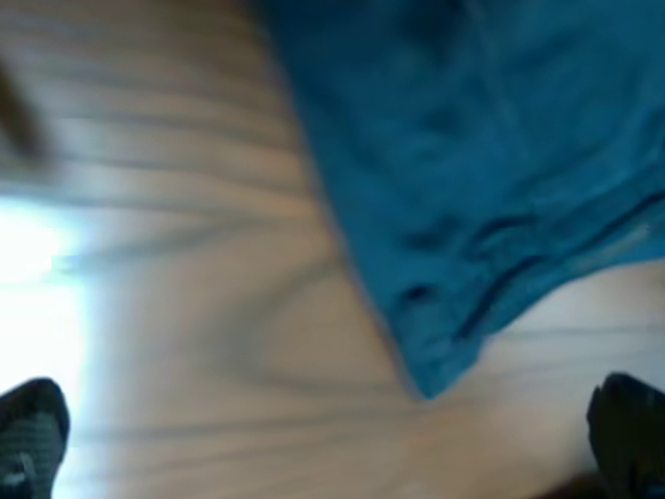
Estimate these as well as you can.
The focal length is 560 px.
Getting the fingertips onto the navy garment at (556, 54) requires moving 0.071 metres right, 0.039 metres up and 0.105 metres forward.
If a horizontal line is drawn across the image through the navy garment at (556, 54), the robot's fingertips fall below it.
